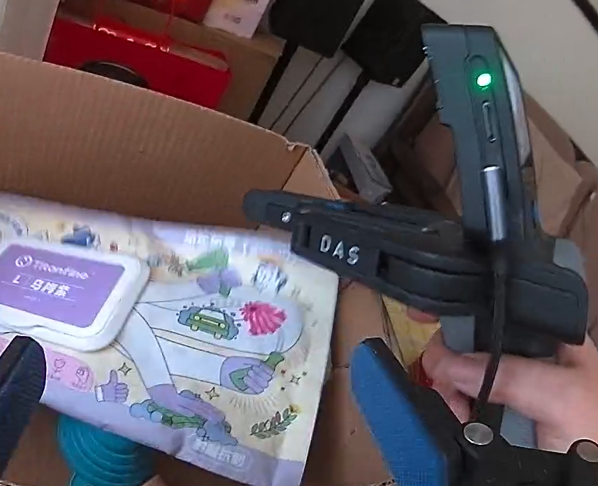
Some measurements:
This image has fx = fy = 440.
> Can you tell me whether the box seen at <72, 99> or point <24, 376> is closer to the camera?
Point <24, 376> is nearer the lens.
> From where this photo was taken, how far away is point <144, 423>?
Approximately 18.9 centimeters.
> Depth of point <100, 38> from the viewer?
Roughly 51.0 centimeters.
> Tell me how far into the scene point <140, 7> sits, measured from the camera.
56.5 centimeters.
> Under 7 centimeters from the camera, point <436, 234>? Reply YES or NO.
NO.
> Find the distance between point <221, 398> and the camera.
Looks like 21.1 centimeters.
